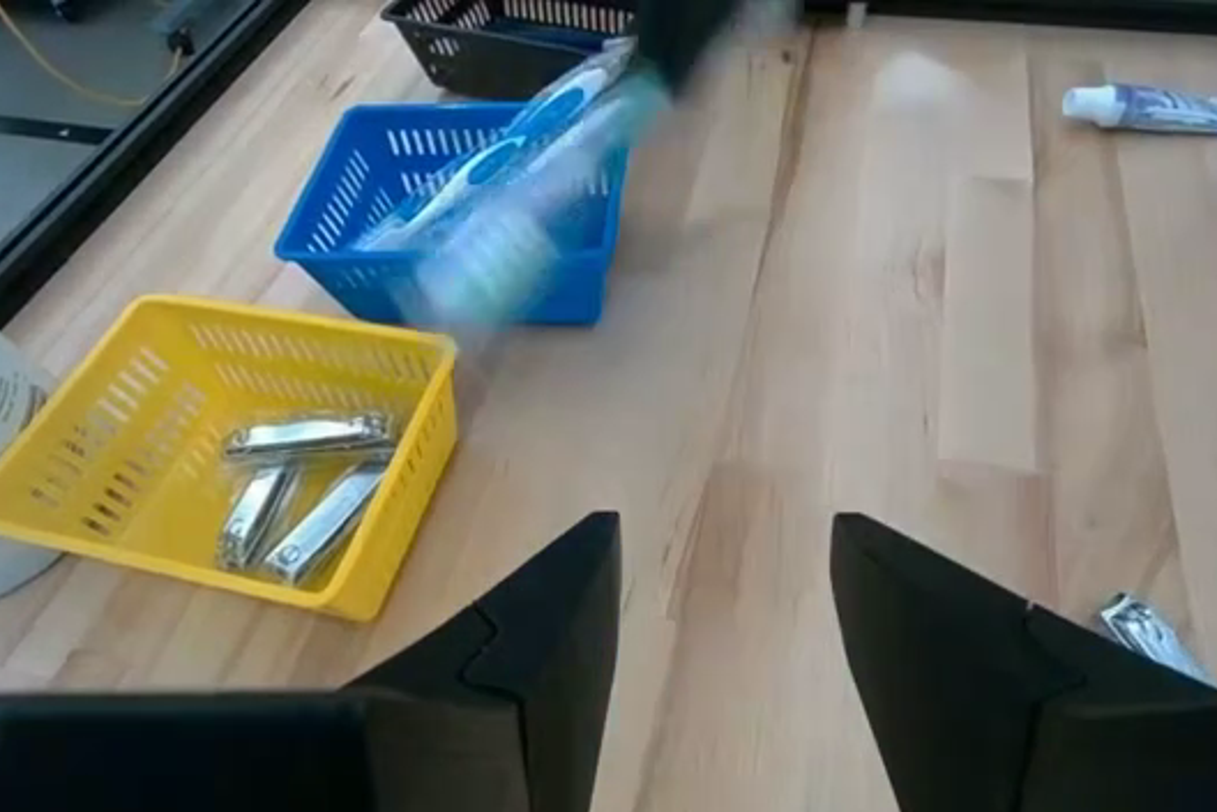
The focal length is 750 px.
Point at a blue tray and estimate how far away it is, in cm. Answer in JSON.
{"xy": [346, 220], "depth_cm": 38.0}
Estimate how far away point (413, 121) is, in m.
0.387
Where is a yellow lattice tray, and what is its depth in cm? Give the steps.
Location: (81, 464)
Opposite edges: (51, 394), (436, 488)
Size in the image = √((436 - 51)² + (488 - 394)²) = 396 px
Physical size ≈ 15.3 cm
Distance from the camera = focal length × physical size / size in the image = 750 × 15.3 / 396 = 29.0 cm
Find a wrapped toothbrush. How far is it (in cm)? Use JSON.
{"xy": [508, 171], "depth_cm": 35.8}
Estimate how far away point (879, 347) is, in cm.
35.3
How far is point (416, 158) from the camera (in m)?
0.406
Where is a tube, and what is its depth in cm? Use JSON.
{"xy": [1158, 107], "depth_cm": 41.9}
